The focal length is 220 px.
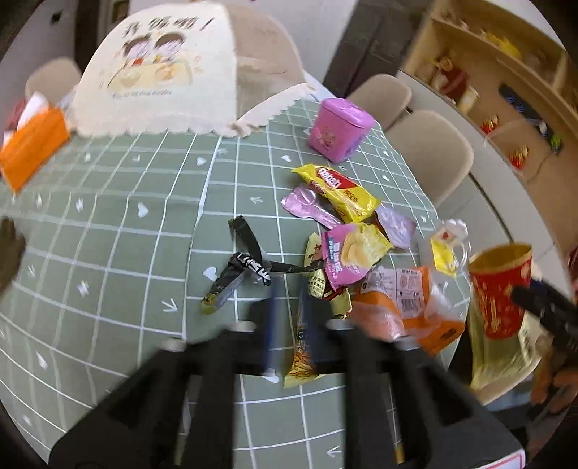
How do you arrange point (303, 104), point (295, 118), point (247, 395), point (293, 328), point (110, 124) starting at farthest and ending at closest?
point (303, 104)
point (295, 118)
point (110, 124)
point (293, 328)
point (247, 395)

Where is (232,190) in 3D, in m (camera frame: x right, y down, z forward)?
(-0.066, -0.048, 0.259)

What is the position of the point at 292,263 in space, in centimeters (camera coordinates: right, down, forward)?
(0.6, 3.4, 22.6)

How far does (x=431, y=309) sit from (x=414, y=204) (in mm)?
219

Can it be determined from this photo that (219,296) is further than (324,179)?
No

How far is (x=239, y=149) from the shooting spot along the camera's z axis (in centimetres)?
30.8

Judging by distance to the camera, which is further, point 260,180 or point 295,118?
point 295,118

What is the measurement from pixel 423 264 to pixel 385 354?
27.2 centimetres

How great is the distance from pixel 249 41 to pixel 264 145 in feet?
1.342

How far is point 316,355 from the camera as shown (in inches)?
2.58

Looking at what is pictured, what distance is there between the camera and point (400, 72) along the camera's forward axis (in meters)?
0.950

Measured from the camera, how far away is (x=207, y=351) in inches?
2.44

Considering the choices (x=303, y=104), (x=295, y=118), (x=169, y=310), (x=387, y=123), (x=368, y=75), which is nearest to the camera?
(x=169, y=310)

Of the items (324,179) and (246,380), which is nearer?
(246,380)

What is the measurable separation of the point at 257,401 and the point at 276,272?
12.4 centimetres

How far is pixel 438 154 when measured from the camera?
71.4 centimetres

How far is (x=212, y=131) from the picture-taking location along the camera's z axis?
31.6 centimetres

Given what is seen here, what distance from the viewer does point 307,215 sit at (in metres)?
0.268

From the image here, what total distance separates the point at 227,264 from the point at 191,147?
0.192 m

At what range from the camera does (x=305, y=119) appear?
42.6cm

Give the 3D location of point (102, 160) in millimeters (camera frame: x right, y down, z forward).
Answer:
(-268, -102, 226)

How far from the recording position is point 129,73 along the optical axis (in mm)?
232

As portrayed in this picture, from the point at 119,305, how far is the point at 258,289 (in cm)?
13.6
